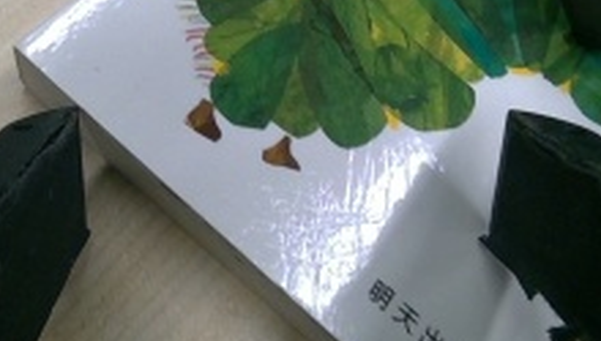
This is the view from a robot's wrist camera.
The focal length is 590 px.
1. distance from camera to the spot at x=17, y=323?
66 millimeters
2. distance from camera to the cover seen at x=372, y=47?
102 millimeters
3. distance from camera to the spot at x=493, y=181?
102 millimeters
4. distance from camera to the spot at x=36, y=91?
99 millimeters
5. distance from camera to the spot at x=129, y=279?
101 millimeters
6. distance from camera to the spot at x=189, y=99?
89 millimeters
7. Depth estimate for the spot at x=187, y=102, please.
89 millimeters
8. How far is the spot at x=381, y=156 from where the picture was taken?
97 millimeters
